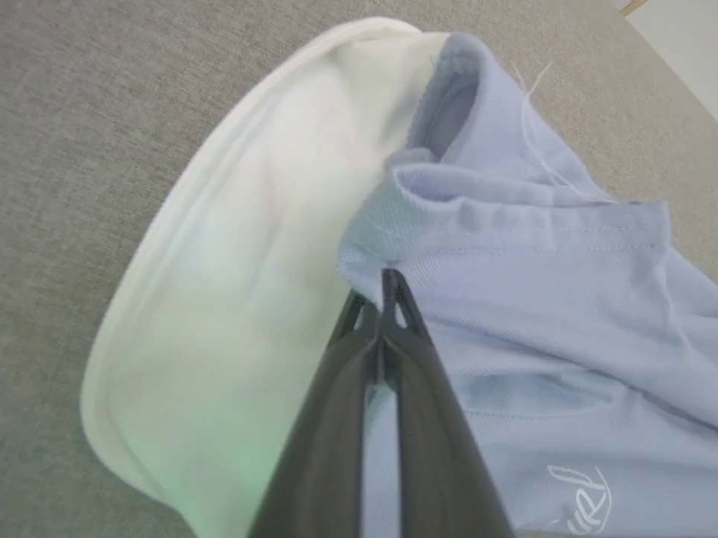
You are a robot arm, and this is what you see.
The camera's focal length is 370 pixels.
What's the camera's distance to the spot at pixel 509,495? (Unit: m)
0.144 meters
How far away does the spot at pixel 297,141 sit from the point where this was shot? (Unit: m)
0.130 meters
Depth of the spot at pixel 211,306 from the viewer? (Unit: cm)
11.5 centimeters
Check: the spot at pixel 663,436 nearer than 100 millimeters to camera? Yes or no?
no
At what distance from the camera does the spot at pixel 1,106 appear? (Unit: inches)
3.8 inches
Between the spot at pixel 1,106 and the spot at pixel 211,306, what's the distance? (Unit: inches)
3.1 inches
